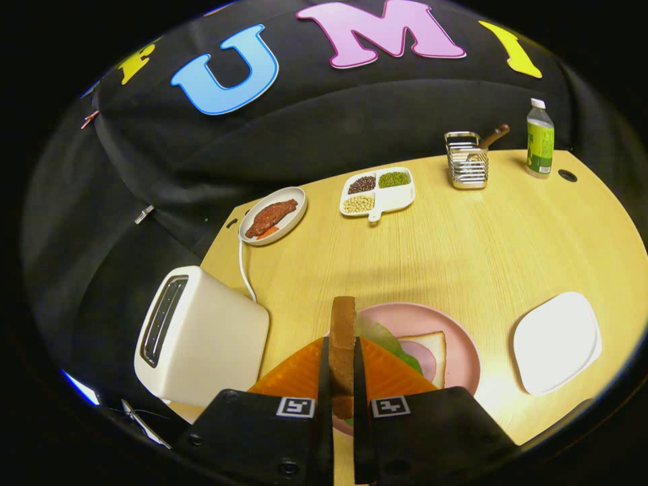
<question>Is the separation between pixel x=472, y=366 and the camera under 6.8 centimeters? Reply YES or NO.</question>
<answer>NO</answer>
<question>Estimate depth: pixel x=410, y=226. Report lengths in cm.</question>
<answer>37.0 centimeters</answer>
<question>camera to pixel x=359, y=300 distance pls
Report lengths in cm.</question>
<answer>30.7 centimeters</answer>
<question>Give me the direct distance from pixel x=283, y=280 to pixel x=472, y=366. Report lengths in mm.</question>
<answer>348 millimeters</answer>
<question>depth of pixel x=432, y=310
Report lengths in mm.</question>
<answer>218 millimeters</answer>
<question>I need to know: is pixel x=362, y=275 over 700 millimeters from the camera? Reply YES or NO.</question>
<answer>NO</answer>
